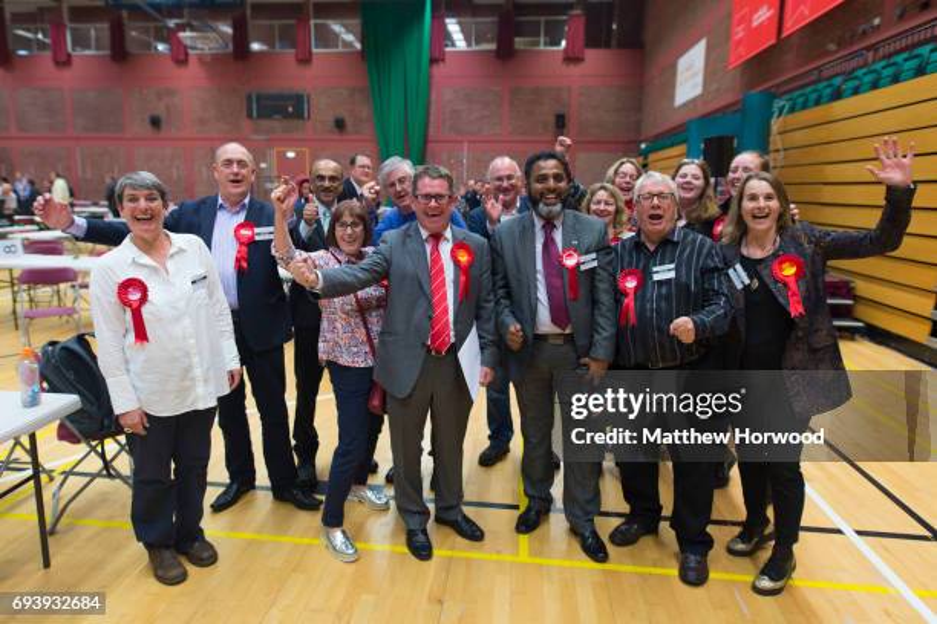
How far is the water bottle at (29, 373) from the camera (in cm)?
240.8
